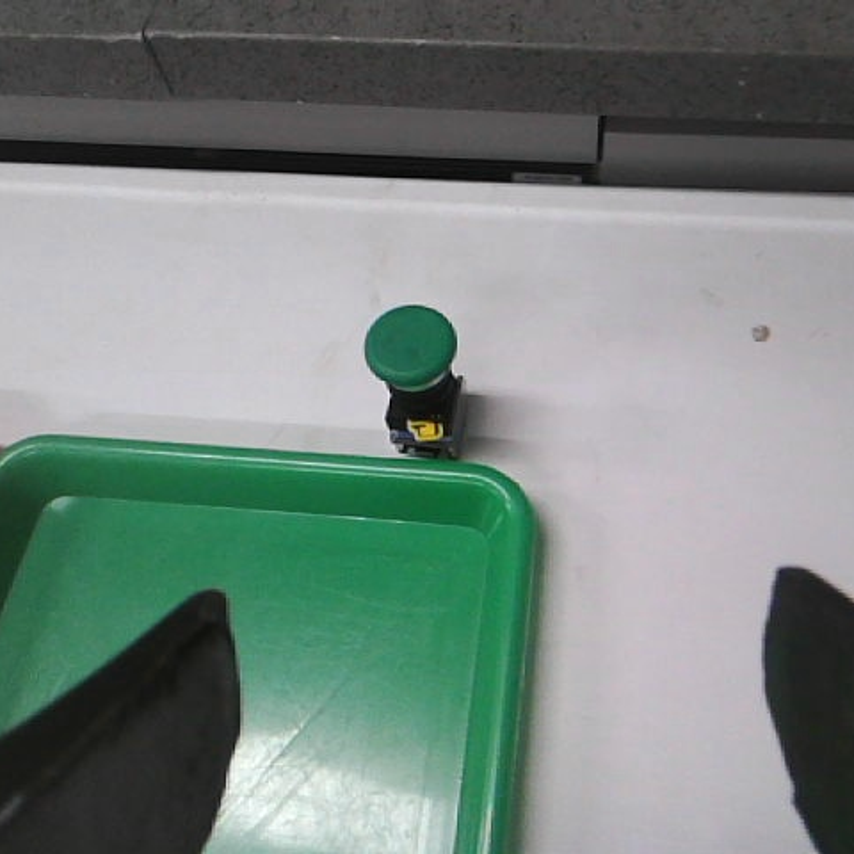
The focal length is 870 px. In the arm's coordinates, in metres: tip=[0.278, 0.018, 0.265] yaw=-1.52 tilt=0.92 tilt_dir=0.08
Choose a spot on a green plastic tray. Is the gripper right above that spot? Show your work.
Green plastic tray: pixel (376, 577)
Spot straight below the gripper: (544, 848)
Gap right in the image ≈ -0.069 m
Gap up in the image ≈ 0.107 m
Image right, in the arm's axes = (cos(yaw), sin(yaw)) = (cos(-1.52), sin(-1.52)) = (0.051, -0.999)
Image up, in the arm's axes = (-sin(yaw), cos(yaw)) = (0.999, 0.051)
Move = gap right × image right + gap up × image up = -0.069 × (0.051, -0.999) + 0.107 × (0.999, 0.051) = (0.103, 0.074) m
New position = tip + move = (0.278, 0.018) + (0.103, 0.074) = (0.381, 0.092) m
Distance to move = √(0.103² + 0.074²) = 0.127 m
Lined up (within 0.02 m)? 0.127 ≥ 0.02, so no
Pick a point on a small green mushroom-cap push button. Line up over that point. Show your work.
Small green mushroom-cap push button: pixel (411, 342)
Spot straight below the gripper: (544, 848)
Gap right in the image ≈ -0.044 m
Gap up in the image ≈ 0.175 m
Image right, in the arm's axes = (cos(yaw), sin(yaw)) = (cos(-1.52), sin(-1.52)) = (0.051, -0.999)
Image up, in the arm's axes = (-sin(yaw), cos(yaw)) = (0.999, 0.051)
Move = gap right × image right + gap up × image up = -0.044 × (0.051, -0.999) + 0.175 × (0.999, 0.051) = (0.173, 0.053) m
New position = tip + move = (0.278, 0.018) + (0.173, 0.053) = (0.451, 0.071) m
Distance to move = √(0.173² + 0.053²) = 0.181 m
Already lined up (within 0.02 m)? 0.181 ≥ 0.02, so no
